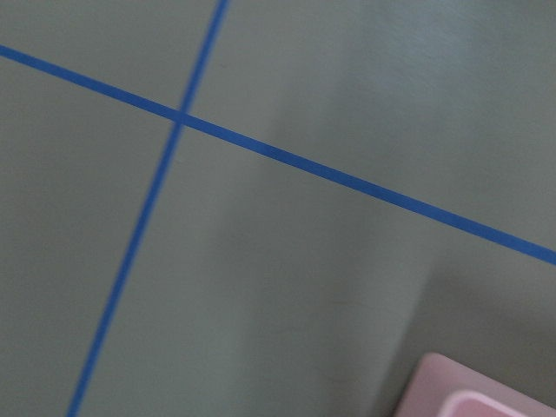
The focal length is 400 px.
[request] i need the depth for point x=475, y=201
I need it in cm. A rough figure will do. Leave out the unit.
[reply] 33
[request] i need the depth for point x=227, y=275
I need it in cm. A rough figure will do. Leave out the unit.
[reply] 36
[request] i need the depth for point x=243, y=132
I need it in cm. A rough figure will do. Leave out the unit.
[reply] 36
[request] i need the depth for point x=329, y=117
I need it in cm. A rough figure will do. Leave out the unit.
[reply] 35
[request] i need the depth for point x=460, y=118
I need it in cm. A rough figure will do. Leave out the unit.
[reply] 33
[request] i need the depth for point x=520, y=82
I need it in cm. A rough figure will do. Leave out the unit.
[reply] 32
